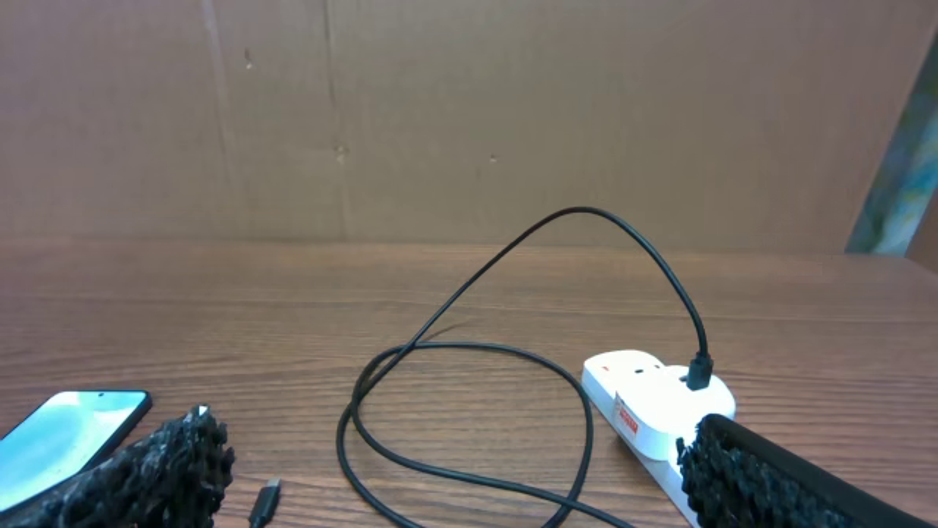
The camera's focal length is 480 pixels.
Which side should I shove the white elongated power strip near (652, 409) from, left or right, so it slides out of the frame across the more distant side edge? Right.
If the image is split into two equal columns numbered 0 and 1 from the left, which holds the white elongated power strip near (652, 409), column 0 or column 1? Column 1.
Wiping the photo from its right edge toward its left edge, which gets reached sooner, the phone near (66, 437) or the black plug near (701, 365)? The black plug.
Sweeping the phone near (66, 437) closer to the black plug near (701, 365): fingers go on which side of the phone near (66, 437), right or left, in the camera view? Left.
